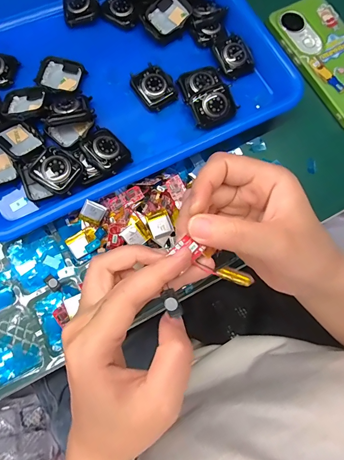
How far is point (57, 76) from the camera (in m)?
0.312
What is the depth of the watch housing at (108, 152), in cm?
29.1
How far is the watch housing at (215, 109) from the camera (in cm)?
31.0
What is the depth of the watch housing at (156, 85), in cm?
31.8
